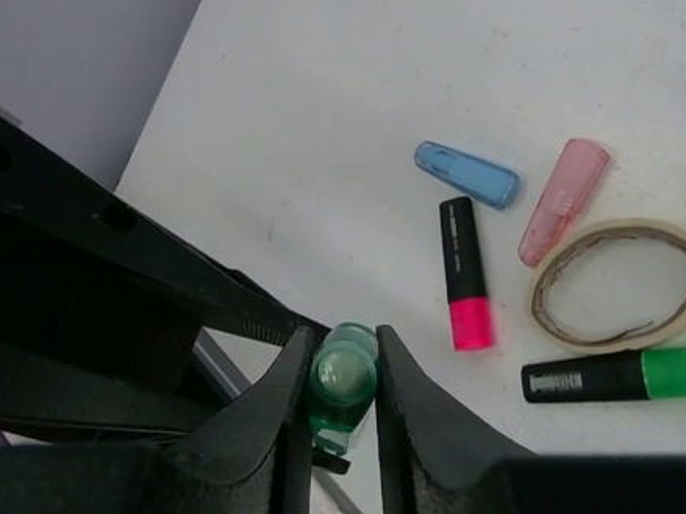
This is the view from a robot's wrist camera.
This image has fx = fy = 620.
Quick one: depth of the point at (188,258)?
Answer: Roughly 168 mm.
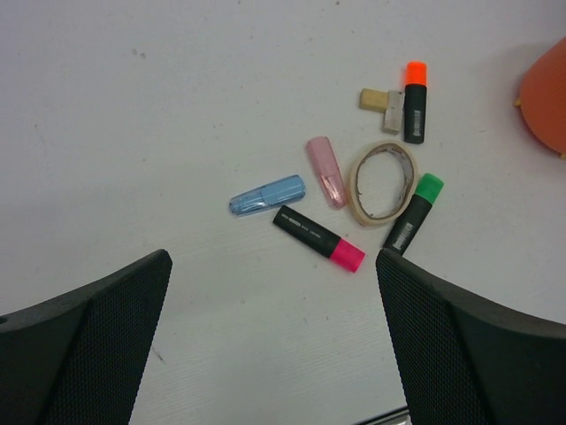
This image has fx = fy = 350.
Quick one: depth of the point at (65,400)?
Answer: Roughly 81 mm.
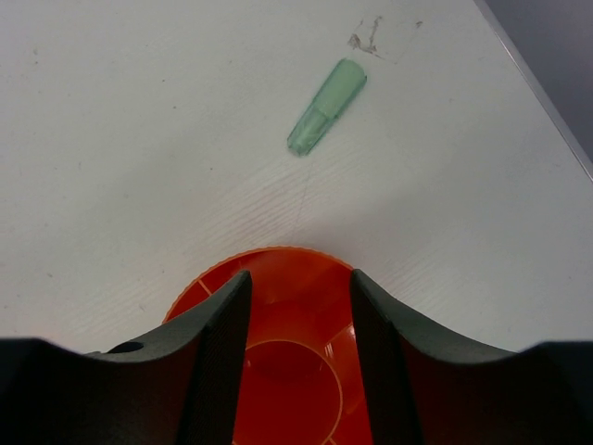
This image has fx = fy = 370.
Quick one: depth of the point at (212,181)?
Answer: Roughly 297 mm.
